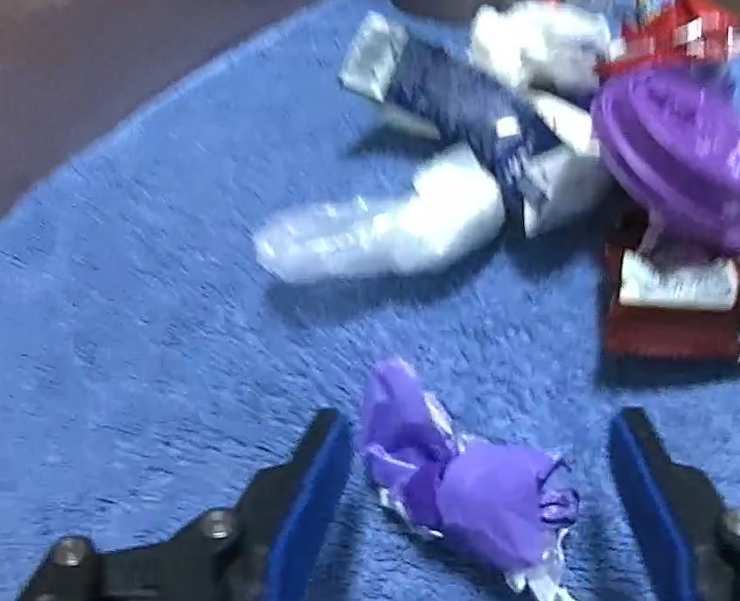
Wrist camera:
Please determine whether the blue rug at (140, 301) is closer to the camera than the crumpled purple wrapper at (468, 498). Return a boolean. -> False
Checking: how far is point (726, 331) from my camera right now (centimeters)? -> 13.8 centimeters.
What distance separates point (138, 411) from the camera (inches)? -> 6.6 inches.
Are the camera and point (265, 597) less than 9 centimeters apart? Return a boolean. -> True
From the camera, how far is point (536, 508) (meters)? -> 0.099 meters.
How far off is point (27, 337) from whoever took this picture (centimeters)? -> 19.4 centimeters.
